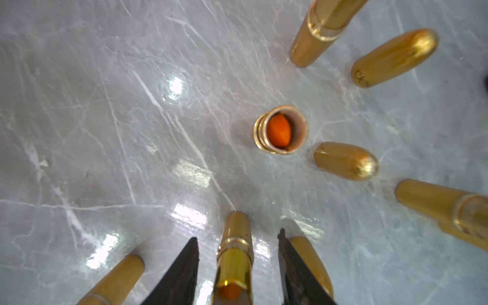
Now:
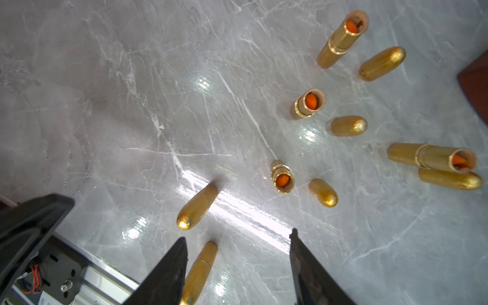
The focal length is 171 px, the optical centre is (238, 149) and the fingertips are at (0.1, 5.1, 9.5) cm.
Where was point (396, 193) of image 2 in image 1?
[408, 251]
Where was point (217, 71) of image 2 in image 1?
[132, 70]
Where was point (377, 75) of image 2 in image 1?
[382, 78]
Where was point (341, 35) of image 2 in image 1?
[331, 4]
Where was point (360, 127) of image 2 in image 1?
[368, 170]
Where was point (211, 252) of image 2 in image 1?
out of view
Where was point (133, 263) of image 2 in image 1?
out of view
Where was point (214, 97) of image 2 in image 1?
[130, 113]
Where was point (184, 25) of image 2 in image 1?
out of view
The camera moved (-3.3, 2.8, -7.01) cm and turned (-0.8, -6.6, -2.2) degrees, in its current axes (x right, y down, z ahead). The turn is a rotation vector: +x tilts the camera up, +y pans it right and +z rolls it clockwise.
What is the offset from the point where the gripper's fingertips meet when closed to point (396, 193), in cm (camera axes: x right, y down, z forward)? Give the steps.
Same point in image 1: (408, 251)
Lens distortion: small
Corrected for the turn = (408, 251) rotated by (0.8, 6.6, 2.2) degrees = (446, 269)
Disparity in y = 269 - 193 = 76 px
Pixels from centre = 269 - 149 = 120 px
Depth = (focal length · move down - pixels from centre · move ahead) / disparity = (171 · 2.8 - 120 · (-7.01)) / 76 = (478.8 - (-841.2)) / 76 = 1320 / 76 = 17.4 cm
Right of the camera ≈ 16.0 cm
Down from the camera ≈ 4.2 cm
From the fingertips = (right, down, depth) - fingertips = (16.0, 4.2, 17.4) - (0.1, 5.1, 9.5) = (15.9, -0.9, 7.9) cm
Between the fingers? no
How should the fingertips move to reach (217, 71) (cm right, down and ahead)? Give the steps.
Same point in image 1: (132, 70)
Lens distortion: small
Corrected for the turn = (132, 70) rotated by (0.8, 6.6, 2.2) degrees = (160, 68)
Disparity in x = 160 - 217 = -57 px
Pixels from centre = 160 - 238 = -78 px
Depth = (focal length · move right - pixels from centre · move ahead) / disparity = (171 · (-3.3) - (-78) · (-7.01)) / (-57) = (-564.3 - 546.78) / (-57) = -1111.08 / (-57) = 19.5 cm
Right of the camera ≈ -2.4 cm
Down from the camera ≈ -8.3 cm
From the fingertips = (right, down, depth) - fingertips = (-2.4, -8.3, 19.5) - (0.1, 5.1, 9.5) = (-2.5, -13.4, 10.0) cm
Between the fingers? no
